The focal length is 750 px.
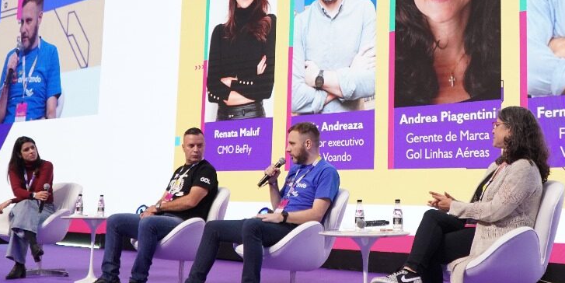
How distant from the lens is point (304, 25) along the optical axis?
6.52 meters

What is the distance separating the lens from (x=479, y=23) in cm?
534

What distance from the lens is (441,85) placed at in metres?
5.52

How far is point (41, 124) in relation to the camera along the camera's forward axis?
365 inches

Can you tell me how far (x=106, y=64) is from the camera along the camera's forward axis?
8456 mm

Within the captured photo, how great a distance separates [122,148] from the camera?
8119mm

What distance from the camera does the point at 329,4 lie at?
633 cm

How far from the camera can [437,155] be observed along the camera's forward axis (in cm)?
547

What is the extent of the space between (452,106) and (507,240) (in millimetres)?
2564

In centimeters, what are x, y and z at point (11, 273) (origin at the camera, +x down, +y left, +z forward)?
(97, 200, 574)

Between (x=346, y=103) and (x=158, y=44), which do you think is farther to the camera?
(x=158, y=44)

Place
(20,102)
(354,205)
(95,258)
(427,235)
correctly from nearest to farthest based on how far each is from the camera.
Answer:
(427,235) < (354,205) < (95,258) < (20,102)

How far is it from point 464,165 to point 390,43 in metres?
1.19

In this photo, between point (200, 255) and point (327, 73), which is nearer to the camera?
point (200, 255)

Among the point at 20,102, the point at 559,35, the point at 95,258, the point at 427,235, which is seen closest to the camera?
the point at 427,235

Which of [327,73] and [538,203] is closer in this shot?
[538,203]

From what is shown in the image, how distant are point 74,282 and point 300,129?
238 cm

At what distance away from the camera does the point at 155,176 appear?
7.71 metres

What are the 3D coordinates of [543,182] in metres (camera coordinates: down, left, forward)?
(0.18, -1.15, 3.24)

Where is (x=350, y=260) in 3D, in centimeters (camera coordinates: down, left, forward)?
(99, -57, 628)

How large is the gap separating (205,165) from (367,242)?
4.79 feet

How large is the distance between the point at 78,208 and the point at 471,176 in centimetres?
289

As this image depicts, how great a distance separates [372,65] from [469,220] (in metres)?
2.96
